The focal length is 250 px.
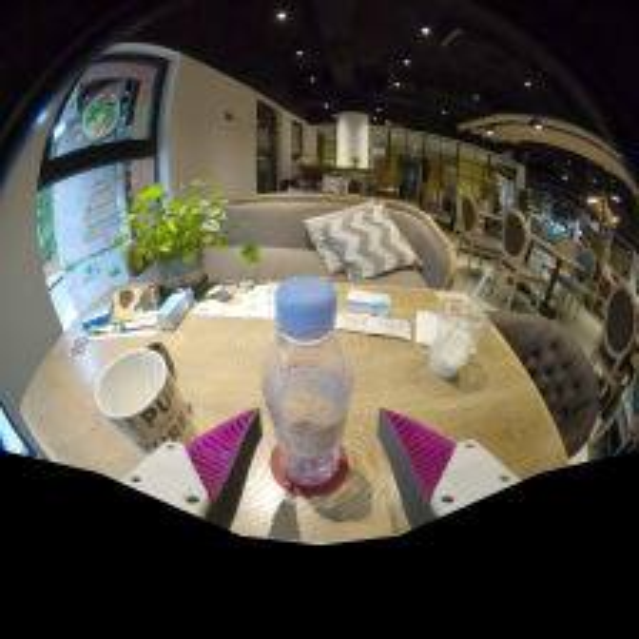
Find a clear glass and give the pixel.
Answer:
[452,340]

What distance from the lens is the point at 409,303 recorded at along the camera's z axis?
1.857ft

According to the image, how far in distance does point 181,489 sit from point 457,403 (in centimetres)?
37.4

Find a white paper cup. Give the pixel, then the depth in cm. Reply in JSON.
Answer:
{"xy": [135, 392], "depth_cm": 20.9}

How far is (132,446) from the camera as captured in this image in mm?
228

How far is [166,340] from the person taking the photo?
1.393 feet

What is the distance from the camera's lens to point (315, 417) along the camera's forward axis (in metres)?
0.14

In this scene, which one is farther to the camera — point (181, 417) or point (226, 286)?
point (226, 286)

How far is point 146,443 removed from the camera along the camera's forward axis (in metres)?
0.17

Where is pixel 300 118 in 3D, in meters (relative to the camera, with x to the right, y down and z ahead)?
(-0.434, -4.306, 4.045)

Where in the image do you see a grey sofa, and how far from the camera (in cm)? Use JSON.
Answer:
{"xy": [286, 235], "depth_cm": 144.9}

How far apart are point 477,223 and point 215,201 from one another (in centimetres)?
269.0

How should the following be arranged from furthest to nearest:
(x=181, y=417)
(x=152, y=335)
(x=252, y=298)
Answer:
(x=252, y=298)
(x=152, y=335)
(x=181, y=417)

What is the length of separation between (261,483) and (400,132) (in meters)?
6.39

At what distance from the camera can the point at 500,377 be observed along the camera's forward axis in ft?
1.18

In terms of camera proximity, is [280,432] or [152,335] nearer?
[280,432]

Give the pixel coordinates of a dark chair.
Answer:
(543, 363)

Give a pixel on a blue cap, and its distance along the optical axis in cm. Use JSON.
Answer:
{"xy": [306, 295], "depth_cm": 11.6}

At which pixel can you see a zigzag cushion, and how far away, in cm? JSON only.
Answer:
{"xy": [363, 238], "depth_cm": 119.0}

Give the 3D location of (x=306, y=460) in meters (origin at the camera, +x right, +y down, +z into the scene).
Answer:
(-0.012, 0.117, 0.181)

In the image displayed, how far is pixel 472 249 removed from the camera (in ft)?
7.87

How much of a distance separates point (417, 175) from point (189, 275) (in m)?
6.03

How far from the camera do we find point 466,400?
12.76 inches
